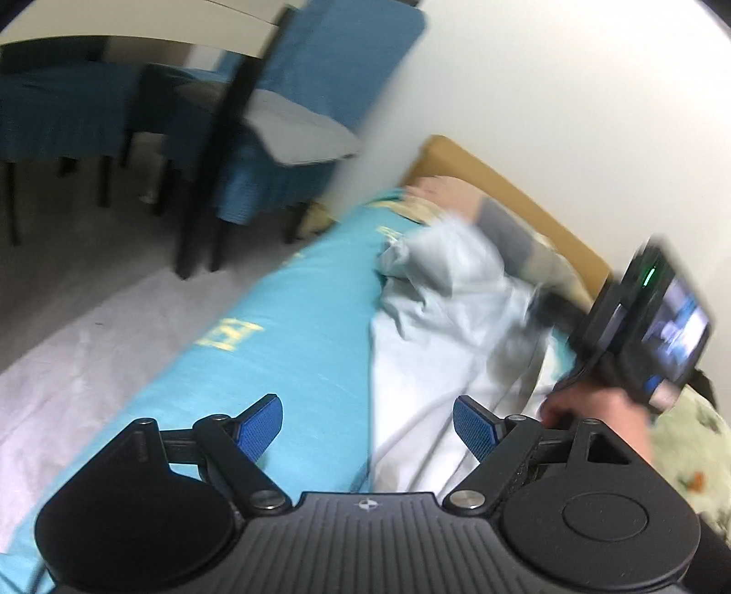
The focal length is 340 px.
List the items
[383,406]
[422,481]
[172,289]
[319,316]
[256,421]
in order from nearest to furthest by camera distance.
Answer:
[256,421]
[422,481]
[383,406]
[319,316]
[172,289]

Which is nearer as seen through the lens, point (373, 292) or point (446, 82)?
point (373, 292)

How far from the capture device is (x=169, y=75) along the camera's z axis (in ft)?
2.477

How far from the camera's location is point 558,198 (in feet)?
3.305

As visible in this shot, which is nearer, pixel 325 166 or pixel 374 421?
pixel 374 421

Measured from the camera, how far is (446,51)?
935 millimetres

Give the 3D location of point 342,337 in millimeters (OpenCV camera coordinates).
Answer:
(-28, 22, 343)

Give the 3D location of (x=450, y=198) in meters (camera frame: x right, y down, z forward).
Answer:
(0.188, -0.275, 0.754)

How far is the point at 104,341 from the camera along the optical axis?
576 mm

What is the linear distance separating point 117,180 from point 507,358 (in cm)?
133.2

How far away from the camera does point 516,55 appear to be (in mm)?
854

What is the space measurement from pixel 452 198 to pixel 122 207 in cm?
101.2

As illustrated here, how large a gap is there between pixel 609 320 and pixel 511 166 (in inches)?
41.43

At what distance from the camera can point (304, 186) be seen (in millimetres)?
963

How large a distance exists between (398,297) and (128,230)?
89.1 cm

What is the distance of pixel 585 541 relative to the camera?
41mm

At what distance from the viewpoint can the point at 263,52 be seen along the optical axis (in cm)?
48.6

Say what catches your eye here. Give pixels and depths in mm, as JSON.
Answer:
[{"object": "bed cover", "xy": [293, 329], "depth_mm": 319}]
